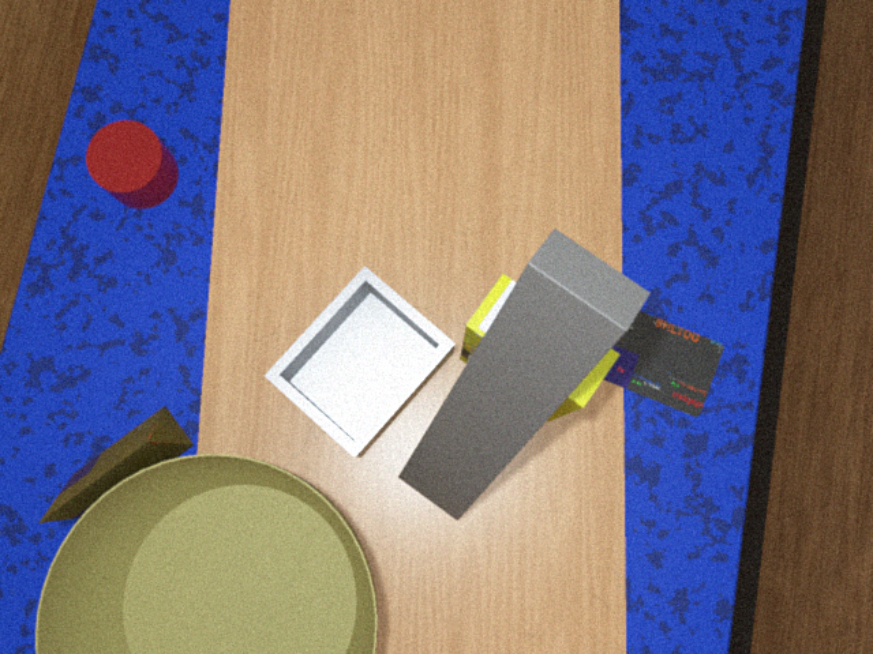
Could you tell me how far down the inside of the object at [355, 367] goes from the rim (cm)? 4.0
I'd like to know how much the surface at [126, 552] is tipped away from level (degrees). 66
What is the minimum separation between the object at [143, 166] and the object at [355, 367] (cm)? 14.9
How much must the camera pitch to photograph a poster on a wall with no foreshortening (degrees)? 80
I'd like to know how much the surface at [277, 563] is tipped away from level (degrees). 0
